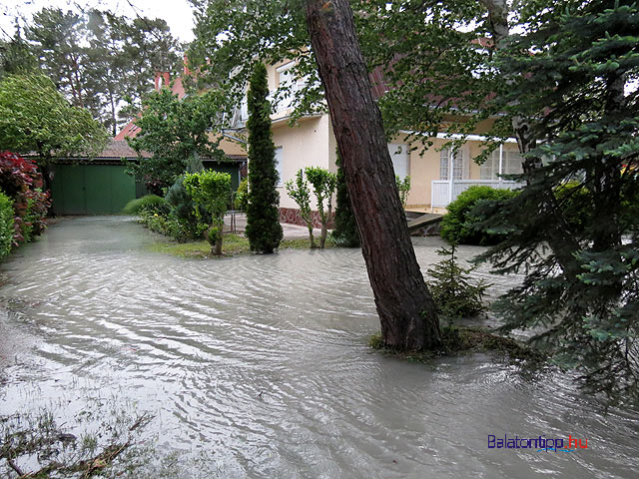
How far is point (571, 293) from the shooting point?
295cm

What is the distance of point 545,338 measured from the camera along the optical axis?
3404mm

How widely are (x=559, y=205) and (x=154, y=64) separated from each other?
5.45 meters

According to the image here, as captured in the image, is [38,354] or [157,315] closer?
[38,354]

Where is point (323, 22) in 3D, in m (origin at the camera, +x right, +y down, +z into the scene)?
(0.04, -1.83, 3.91)

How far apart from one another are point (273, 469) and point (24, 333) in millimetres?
3940

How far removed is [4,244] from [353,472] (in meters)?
8.29

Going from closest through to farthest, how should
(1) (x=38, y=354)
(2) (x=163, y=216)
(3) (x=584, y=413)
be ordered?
(3) (x=584, y=413) < (1) (x=38, y=354) < (2) (x=163, y=216)

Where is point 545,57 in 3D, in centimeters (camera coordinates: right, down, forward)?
(129, -104, 265)

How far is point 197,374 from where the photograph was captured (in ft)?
13.1

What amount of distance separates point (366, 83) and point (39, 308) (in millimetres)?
5180

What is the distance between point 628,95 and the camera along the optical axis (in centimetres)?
282

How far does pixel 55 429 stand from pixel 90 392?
58 cm

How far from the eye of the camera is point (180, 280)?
7887 millimetres

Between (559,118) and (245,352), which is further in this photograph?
(245,352)

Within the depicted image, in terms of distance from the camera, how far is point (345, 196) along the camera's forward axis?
1155 cm

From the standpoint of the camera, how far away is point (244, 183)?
11555 mm

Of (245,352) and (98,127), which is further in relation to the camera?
(98,127)

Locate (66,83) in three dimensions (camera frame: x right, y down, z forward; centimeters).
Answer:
(-1578, -974, 2889)

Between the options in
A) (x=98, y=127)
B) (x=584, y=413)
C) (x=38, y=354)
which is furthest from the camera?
(x=98, y=127)

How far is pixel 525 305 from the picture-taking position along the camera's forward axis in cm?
312

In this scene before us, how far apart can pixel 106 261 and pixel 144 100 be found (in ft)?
32.2

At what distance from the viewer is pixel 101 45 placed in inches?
286
